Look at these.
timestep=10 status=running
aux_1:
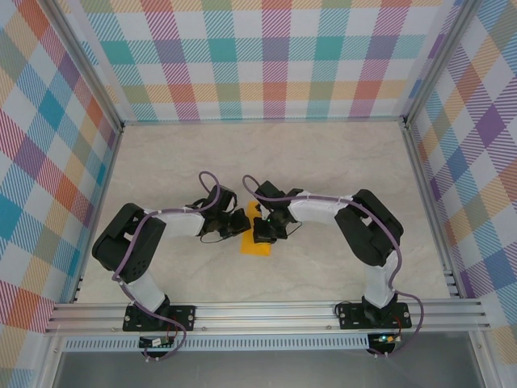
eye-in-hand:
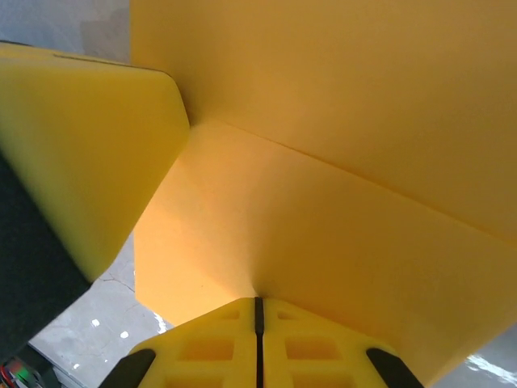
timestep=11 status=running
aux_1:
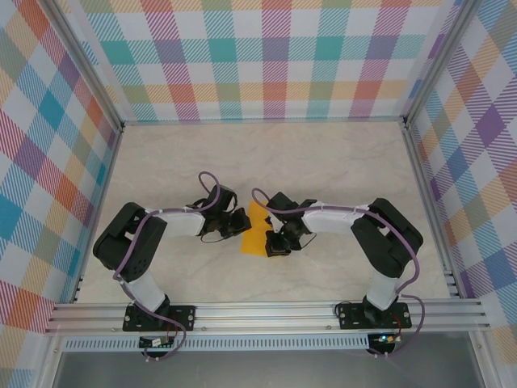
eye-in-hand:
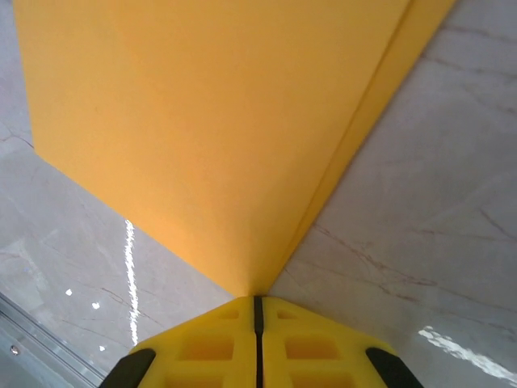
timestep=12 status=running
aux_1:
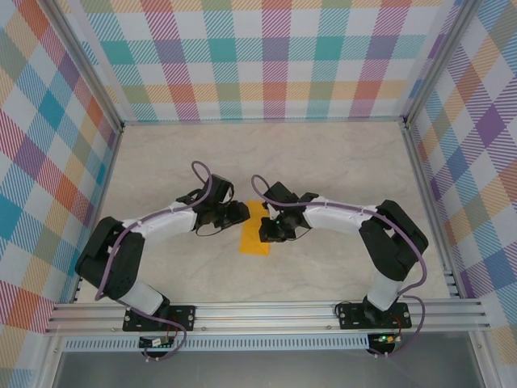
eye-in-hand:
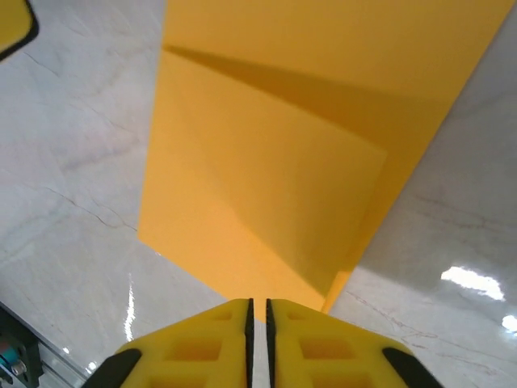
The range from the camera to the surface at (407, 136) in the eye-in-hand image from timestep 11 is 53 millimeters.
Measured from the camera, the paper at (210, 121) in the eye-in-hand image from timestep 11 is 70 millimeters away.
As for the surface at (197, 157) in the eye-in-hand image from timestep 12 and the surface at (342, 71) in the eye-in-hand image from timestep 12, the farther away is the surface at (197, 157) in the eye-in-hand image from timestep 12.
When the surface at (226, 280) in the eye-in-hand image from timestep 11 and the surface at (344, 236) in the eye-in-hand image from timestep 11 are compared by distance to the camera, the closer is the surface at (344, 236) in the eye-in-hand image from timestep 11.
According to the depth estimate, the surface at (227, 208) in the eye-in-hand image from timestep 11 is 80 millimeters from the camera.
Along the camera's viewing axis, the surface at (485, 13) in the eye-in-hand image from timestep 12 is 71 millimeters out.
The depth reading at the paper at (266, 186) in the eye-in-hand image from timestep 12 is 113 millimeters.
